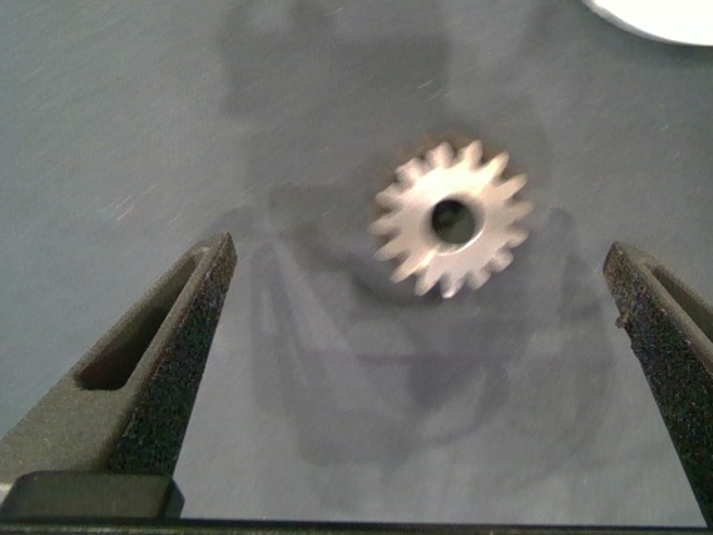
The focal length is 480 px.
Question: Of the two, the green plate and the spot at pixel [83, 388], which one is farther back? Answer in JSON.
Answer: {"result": null}

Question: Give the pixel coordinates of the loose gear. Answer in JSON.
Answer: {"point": [450, 220]}

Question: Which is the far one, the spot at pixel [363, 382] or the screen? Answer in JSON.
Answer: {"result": null}

